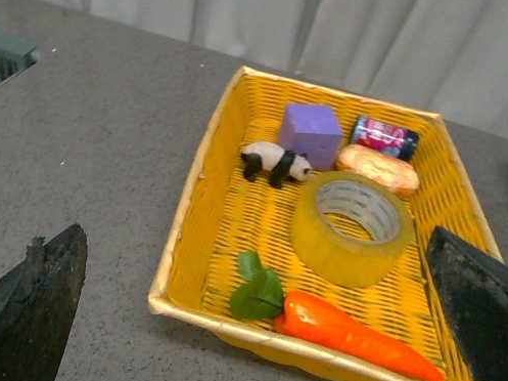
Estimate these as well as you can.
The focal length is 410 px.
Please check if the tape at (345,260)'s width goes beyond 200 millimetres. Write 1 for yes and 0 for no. 0
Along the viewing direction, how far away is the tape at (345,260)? 36.7 centimetres
